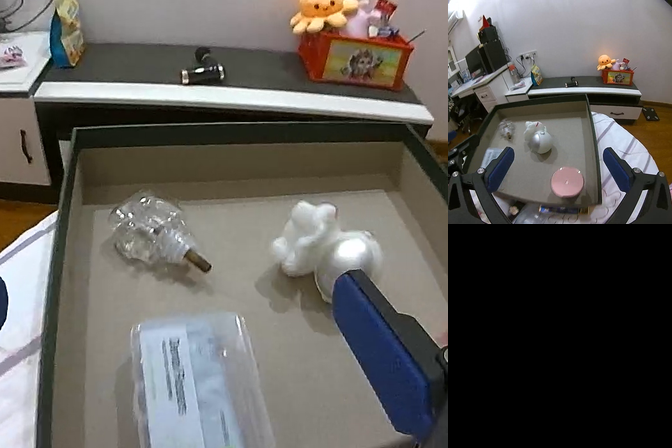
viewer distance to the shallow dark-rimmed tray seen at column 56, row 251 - 194 mm.
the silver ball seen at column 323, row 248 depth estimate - 234 mm.
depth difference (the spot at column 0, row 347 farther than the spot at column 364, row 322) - 105 mm.
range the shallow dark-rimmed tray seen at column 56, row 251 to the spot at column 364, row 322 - 157 mm.
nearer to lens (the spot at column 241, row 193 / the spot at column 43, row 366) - The spot at column 43, row 366.
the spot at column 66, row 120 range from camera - 997 mm.
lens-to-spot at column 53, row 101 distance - 943 mm.
